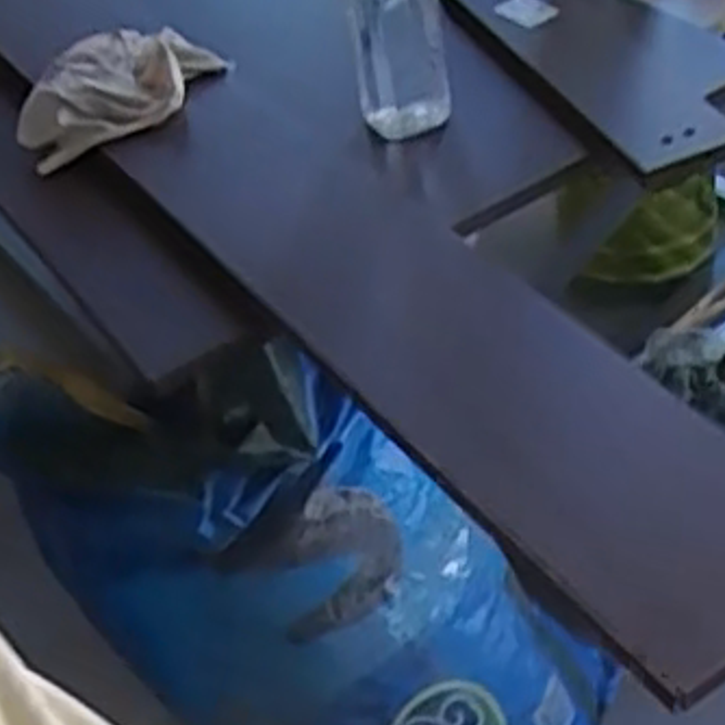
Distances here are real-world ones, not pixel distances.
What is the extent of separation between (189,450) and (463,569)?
342 millimetres

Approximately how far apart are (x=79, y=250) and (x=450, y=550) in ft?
1.691

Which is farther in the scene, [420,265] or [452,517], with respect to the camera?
[452,517]

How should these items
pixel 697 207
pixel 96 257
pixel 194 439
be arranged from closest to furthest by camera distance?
pixel 96 257 → pixel 194 439 → pixel 697 207

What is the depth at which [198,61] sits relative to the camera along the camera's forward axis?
1.317m

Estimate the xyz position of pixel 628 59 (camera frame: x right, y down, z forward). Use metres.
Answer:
(0.257, -0.293, 1.212)

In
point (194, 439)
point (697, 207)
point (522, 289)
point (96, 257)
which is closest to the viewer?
point (522, 289)

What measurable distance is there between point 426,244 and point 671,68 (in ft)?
1.105

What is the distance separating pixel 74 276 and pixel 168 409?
0.697 feet

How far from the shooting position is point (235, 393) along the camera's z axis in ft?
4.200

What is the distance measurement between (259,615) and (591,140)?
2.001 ft

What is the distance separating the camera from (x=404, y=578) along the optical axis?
1353 mm

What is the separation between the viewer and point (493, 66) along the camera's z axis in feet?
4.121

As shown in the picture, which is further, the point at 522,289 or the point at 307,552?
the point at 307,552

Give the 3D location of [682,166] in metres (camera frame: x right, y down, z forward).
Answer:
(0.274, -0.168, 1.067)

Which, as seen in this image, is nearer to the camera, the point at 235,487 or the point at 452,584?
the point at 235,487

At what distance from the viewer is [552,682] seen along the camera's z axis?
4.774 feet

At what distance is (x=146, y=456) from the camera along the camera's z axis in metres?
1.313

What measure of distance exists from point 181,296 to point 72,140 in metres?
0.274

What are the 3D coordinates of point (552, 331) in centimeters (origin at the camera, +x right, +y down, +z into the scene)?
(13.6, -2.3, 89.8)

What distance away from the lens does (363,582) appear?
4.397 ft

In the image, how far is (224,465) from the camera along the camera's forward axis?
1.256 meters

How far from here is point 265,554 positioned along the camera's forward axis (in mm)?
1321
